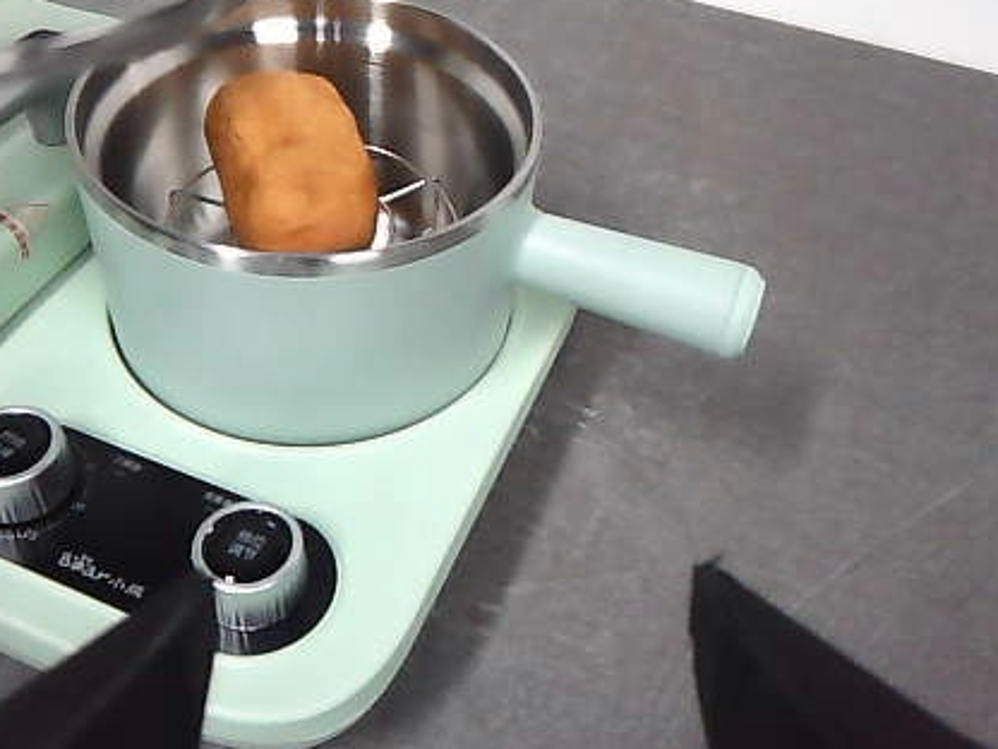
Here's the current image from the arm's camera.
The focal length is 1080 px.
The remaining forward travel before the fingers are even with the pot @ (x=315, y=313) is 8.3 in.
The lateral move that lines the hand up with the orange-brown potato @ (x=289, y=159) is 2.1 in left.
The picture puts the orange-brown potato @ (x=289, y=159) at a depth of 14.1 in.
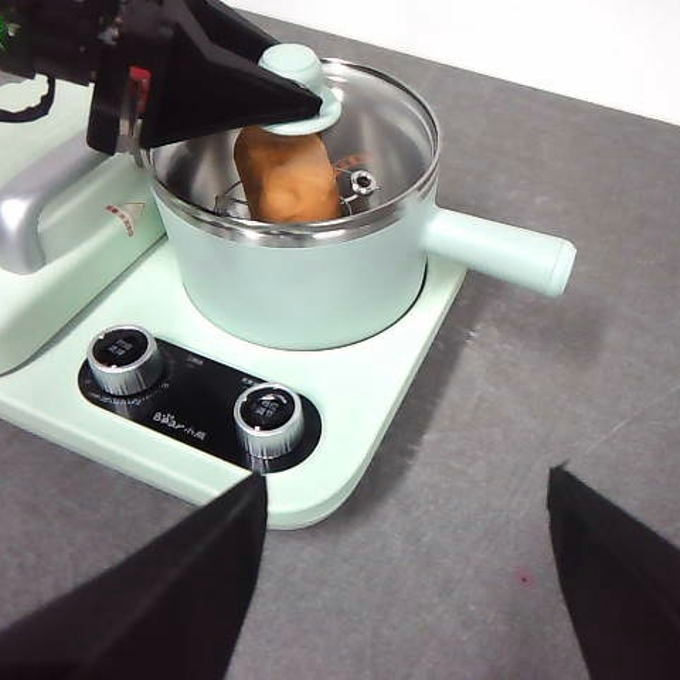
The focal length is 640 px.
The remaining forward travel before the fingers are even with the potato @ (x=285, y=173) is 9.8 in.
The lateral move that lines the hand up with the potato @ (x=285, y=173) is 2.6 in left.
